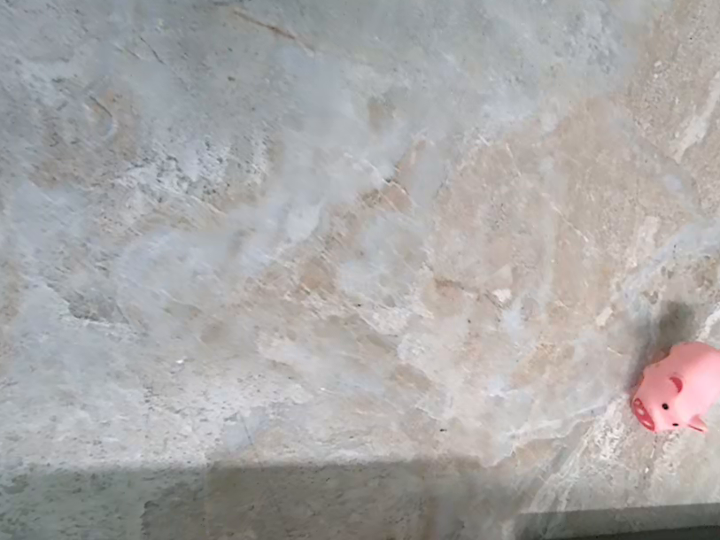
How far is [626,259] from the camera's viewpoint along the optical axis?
259 millimetres

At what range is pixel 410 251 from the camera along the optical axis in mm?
233

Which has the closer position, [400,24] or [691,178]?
[400,24]

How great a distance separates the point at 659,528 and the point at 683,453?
1.47 inches

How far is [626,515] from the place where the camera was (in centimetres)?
25.2

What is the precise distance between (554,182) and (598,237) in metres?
0.031

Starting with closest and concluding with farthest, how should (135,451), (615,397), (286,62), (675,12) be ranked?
(135,451) → (286,62) → (615,397) → (675,12)

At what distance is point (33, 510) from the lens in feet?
0.653

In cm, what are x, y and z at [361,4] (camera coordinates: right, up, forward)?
(0.4, 8.7, 23.4)

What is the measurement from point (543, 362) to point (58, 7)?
0.630ft

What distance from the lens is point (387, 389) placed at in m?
0.227

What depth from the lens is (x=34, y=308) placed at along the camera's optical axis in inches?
8.02

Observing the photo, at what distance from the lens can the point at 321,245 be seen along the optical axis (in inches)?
8.85

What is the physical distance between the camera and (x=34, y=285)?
204mm

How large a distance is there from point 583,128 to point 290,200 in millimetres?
129

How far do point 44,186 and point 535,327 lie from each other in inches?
6.64

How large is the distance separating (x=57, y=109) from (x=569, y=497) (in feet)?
0.729

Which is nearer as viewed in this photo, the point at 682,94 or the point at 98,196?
the point at 98,196

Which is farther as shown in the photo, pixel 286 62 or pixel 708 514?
pixel 708 514

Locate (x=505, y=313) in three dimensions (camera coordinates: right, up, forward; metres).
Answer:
(0.060, -0.017, 0.242)

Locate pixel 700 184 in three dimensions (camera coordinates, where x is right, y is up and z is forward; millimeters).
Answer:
(168, 42, 274)

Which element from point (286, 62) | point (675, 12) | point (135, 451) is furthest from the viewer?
point (675, 12)

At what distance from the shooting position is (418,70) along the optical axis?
238mm
